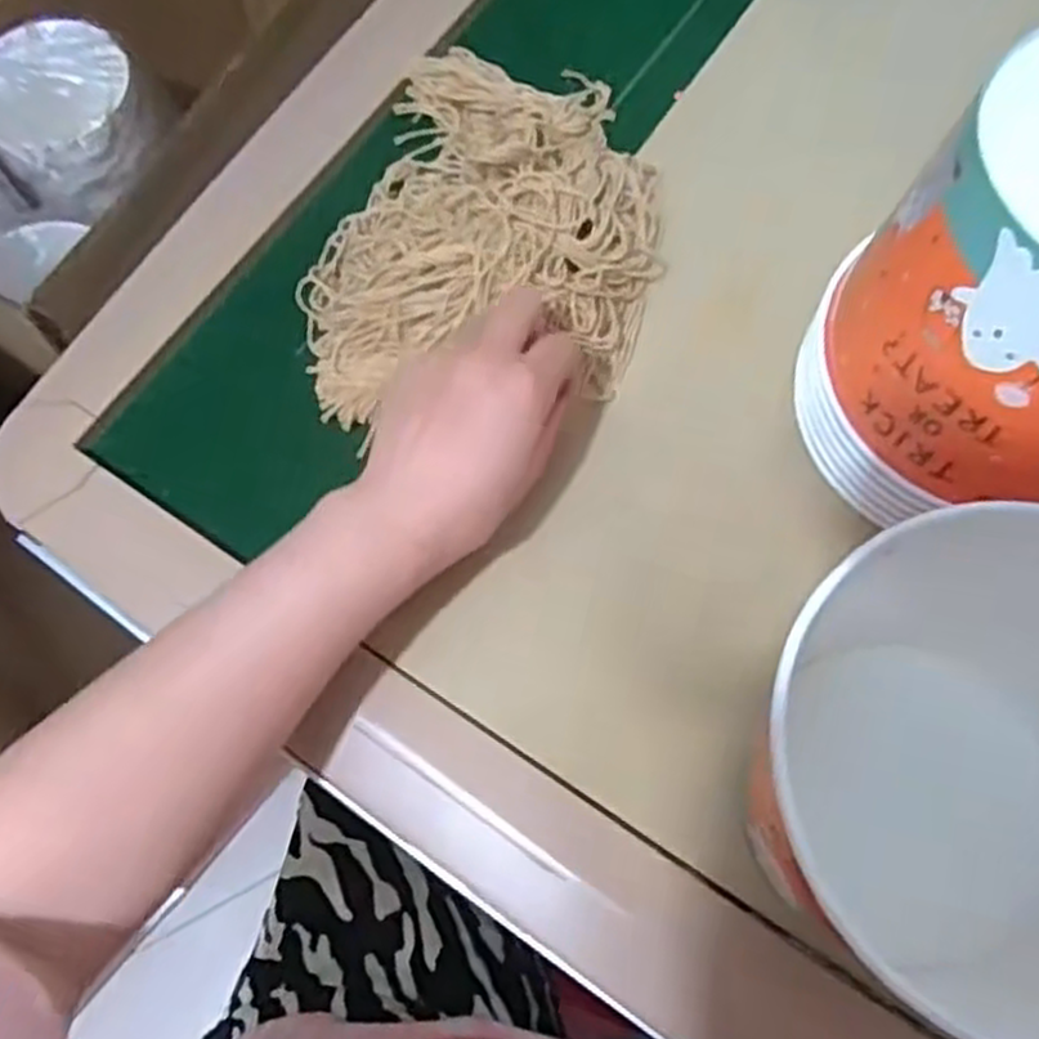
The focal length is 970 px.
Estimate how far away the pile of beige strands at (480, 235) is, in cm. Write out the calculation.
Endpoints: (604, 84), (326, 421)
Actual size ≈ 22.3 cm
Apparent size = √((604 − 326)² + (421 − 84)²) = 437 px
Depth = focal length × actual size / apparent size = 970 × 22.3 / 437 = 49.5 cm
